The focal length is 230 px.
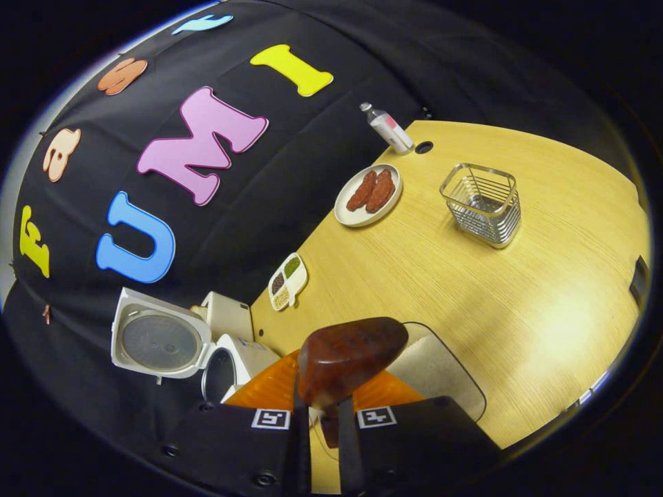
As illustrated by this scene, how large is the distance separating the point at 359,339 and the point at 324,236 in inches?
21.61

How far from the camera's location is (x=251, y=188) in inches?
25.10

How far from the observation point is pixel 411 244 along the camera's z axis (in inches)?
15.34

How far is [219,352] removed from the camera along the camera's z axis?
395 millimetres

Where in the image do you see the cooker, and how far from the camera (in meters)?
(235, 359), 0.344 meters

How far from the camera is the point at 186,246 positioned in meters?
0.609

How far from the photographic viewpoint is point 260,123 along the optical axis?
0.551 meters

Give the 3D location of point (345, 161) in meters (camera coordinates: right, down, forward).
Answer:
(0.053, -0.346, 0.724)

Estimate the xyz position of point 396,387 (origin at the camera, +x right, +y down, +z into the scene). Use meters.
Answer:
(0.032, 0.074, 0.082)

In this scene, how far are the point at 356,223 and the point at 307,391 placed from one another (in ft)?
1.496

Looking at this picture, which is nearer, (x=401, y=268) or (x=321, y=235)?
(x=401, y=268)

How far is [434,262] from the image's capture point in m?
0.337

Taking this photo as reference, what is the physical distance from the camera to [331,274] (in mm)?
505

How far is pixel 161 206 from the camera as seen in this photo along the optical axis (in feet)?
1.710

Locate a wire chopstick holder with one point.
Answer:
[483,204]

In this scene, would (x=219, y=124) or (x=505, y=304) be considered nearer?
(x=505, y=304)

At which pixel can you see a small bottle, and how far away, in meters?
(387, 128), 0.462 meters

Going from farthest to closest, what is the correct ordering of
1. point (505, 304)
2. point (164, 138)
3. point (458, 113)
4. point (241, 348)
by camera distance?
point (458, 113)
point (164, 138)
point (241, 348)
point (505, 304)

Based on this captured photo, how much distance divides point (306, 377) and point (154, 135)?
2.511 feet

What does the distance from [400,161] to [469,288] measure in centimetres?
43.1
